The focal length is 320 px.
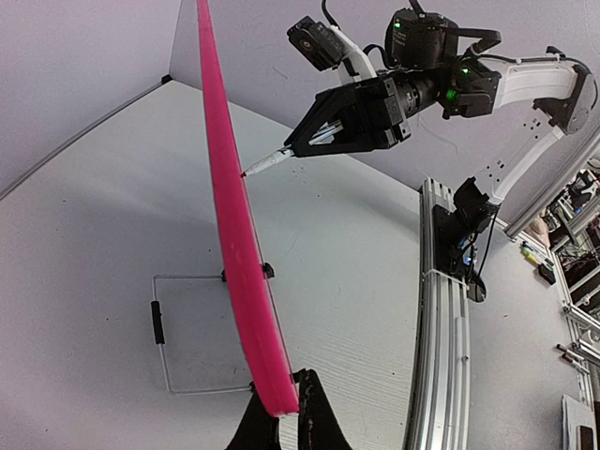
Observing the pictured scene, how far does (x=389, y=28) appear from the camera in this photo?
0.293 meters

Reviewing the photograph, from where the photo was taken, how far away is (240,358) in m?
0.367

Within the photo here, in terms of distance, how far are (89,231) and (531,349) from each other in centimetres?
86.2

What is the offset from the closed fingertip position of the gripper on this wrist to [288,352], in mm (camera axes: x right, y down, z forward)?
(-5, 121, 298)

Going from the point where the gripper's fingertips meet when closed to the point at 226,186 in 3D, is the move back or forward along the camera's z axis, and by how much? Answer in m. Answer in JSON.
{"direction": "back", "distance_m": 0.033}

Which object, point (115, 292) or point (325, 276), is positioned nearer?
point (115, 292)

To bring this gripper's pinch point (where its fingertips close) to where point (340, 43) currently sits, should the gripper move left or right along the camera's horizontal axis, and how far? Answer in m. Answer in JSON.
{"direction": "right", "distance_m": 0.046}

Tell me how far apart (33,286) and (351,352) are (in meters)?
0.447

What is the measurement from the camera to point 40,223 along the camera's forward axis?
0.379 metres

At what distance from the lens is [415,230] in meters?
0.649

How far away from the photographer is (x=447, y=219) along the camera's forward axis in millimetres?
635

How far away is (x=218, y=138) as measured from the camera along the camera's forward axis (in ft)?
0.221

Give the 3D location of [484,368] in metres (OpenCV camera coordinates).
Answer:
(0.339, 0.264, 0.451)

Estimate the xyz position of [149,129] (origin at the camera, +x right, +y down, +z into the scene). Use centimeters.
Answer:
(-29.1, -18.3, 59.2)

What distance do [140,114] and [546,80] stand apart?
744mm

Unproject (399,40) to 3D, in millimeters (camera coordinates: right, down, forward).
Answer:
(113, -186, 285)

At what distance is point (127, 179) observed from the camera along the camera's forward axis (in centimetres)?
49.2

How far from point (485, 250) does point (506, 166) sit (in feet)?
0.893

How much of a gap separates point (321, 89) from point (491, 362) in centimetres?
67.4

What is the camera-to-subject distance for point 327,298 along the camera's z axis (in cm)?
46.7

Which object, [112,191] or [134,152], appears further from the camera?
[134,152]

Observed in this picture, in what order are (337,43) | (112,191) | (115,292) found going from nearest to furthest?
(337,43)
(115,292)
(112,191)

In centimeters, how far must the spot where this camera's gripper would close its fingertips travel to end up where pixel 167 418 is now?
29.3

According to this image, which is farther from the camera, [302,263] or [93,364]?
[302,263]

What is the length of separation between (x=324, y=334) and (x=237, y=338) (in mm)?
123

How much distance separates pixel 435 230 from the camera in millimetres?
641

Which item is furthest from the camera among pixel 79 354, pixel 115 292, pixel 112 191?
pixel 112 191
